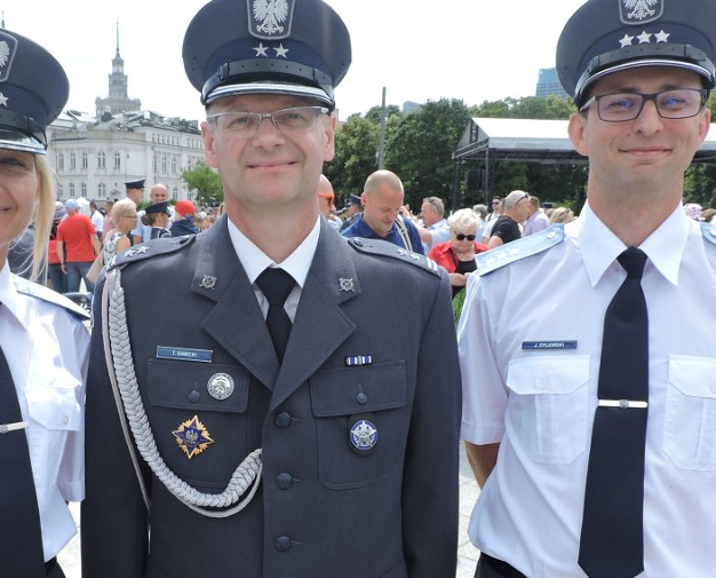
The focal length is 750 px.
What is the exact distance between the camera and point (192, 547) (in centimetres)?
174

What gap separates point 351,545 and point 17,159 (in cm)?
124

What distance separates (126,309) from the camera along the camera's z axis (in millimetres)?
1831

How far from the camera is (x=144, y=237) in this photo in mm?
10589

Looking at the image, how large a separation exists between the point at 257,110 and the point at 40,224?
72 cm

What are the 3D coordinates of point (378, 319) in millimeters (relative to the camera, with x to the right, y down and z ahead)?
(49, 77, 1850)

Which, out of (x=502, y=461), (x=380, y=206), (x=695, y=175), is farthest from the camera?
(x=695, y=175)

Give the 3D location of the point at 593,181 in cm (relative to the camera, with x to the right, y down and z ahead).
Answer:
(61, -28, 201)

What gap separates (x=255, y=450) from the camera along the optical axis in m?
1.72

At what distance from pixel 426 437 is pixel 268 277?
57cm

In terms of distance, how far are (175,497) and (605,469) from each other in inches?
40.7

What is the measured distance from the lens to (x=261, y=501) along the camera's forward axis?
1725 mm

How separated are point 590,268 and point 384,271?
529mm

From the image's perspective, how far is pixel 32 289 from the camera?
1.93 m

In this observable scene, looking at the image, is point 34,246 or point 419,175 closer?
point 34,246

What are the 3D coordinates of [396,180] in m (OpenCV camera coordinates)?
(0.30, -0.85, 5.93)

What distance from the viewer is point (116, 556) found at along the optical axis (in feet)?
5.85

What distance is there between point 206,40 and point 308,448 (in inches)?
42.2

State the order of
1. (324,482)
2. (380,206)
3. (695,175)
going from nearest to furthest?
(324,482) → (380,206) → (695,175)

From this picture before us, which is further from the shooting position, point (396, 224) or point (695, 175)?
point (695, 175)

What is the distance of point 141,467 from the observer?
182 centimetres

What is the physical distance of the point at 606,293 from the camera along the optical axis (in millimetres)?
1943

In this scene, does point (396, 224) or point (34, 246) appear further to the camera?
point (396, 224)
